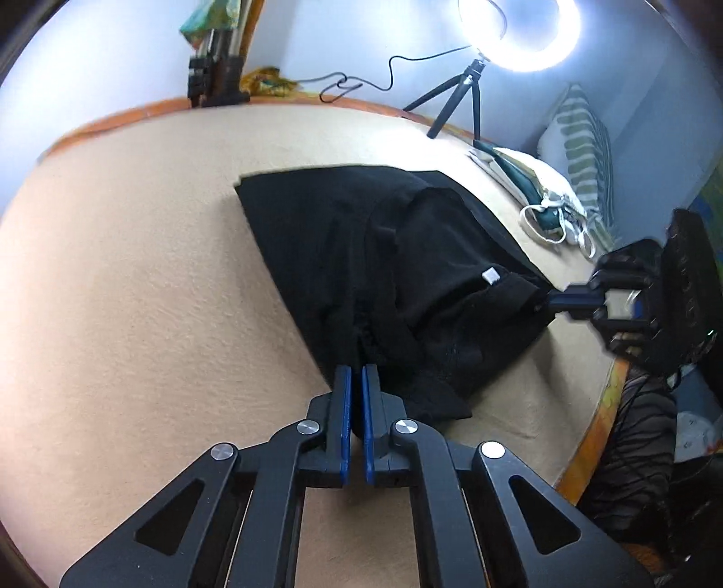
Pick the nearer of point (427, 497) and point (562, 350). point (427, 497)
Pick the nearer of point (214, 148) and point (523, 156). point (214, 148)
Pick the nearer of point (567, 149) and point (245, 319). point (245, 319)
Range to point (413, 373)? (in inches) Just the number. 5.0
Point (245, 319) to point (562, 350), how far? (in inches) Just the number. 9.9
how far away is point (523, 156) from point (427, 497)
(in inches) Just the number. 20.2
